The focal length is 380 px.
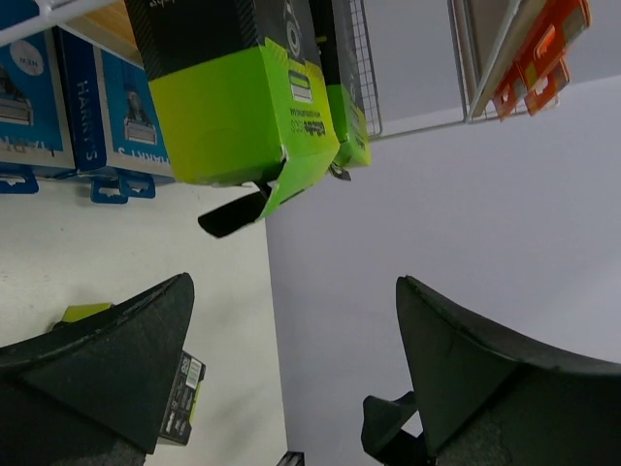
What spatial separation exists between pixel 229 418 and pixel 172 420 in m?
0.232

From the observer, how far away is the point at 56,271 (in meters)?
0.376

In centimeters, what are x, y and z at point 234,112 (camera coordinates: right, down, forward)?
(-3.0, -5.0, 15.2)

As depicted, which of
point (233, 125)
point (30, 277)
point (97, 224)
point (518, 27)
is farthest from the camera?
point (97, 224)

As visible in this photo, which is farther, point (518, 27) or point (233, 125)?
point (518, 27)

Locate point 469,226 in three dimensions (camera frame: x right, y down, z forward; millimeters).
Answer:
(339, -22, 803)

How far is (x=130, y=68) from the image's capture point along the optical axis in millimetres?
396

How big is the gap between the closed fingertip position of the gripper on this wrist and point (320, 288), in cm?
75.3

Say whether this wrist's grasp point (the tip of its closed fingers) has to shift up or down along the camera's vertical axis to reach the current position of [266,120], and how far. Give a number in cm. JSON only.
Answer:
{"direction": "up", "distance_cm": 6.3}

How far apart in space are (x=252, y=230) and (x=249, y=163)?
2.162 feet

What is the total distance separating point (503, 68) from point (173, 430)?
1.518 feet

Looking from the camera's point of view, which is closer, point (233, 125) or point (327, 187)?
point (233, 125)

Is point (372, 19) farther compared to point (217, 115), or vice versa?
point (372, 19)

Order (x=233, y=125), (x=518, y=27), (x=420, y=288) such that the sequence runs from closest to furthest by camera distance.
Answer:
(x=420, y=288) < (x=233, y=125) < (x=518, y=27)

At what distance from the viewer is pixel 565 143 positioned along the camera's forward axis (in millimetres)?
755

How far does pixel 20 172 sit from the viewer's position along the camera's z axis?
0.318 meters

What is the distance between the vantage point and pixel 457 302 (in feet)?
2.634

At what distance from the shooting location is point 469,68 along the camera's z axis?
0.335 meters

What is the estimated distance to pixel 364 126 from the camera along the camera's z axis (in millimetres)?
368

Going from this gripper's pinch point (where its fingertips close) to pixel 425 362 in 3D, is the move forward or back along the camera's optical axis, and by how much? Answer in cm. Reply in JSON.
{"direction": "back", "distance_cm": 3.8}

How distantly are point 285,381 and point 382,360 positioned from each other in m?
0.239

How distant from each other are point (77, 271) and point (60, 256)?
0.94 inches

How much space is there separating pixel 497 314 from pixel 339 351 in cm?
34.8

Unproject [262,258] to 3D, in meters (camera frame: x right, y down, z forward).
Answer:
(-0.101, 0.047, 0.839)

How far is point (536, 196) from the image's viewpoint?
0.766 metres

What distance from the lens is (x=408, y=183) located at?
84.5 centimetres

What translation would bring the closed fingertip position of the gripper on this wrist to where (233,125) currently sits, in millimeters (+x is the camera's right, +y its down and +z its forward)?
(-25, -62, 4)
